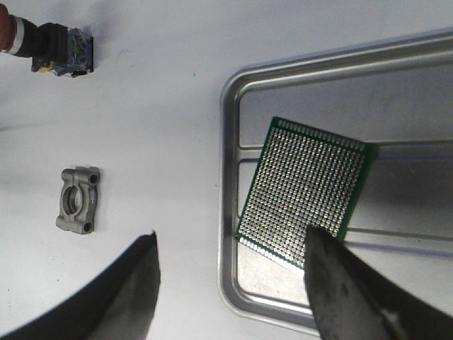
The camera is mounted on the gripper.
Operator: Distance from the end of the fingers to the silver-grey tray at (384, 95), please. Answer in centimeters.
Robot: 11.9
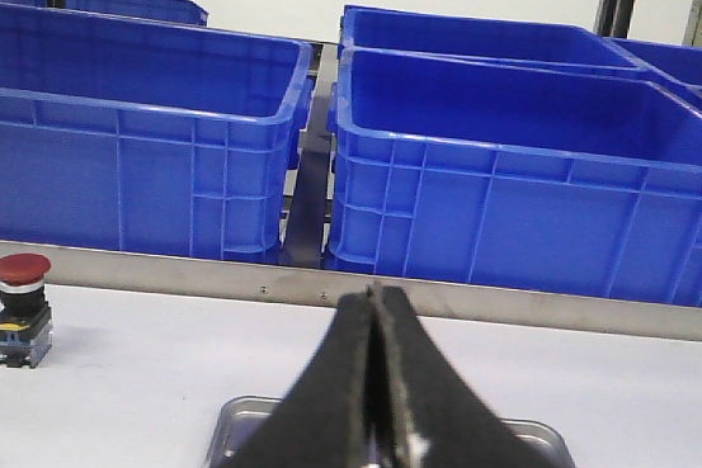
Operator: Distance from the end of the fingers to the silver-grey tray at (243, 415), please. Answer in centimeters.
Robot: 35.5
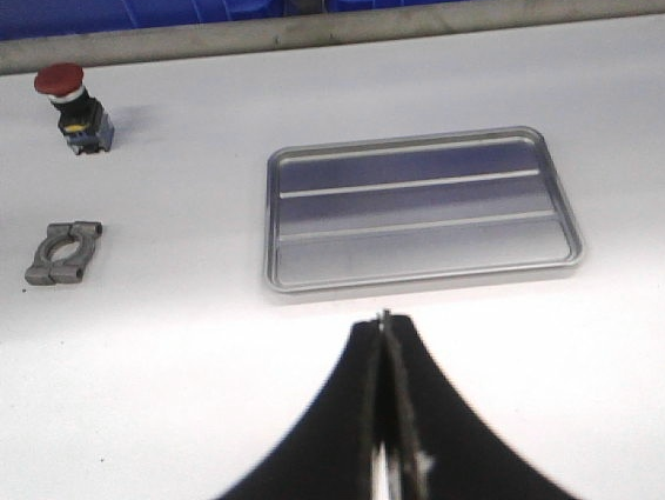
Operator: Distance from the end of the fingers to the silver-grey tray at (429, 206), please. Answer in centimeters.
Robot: 34.7
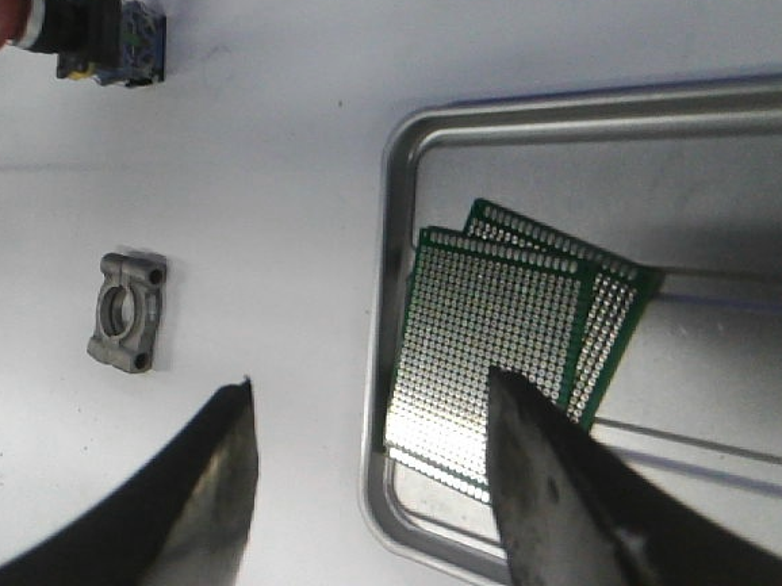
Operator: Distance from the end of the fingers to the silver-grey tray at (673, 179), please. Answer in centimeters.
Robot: 11.8
